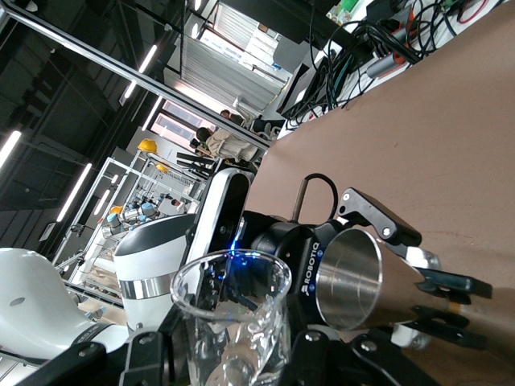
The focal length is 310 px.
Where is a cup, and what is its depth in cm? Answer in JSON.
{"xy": [229, 293], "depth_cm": 16.8}
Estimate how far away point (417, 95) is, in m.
0.506
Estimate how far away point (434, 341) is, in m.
0.288
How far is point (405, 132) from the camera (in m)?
0.489
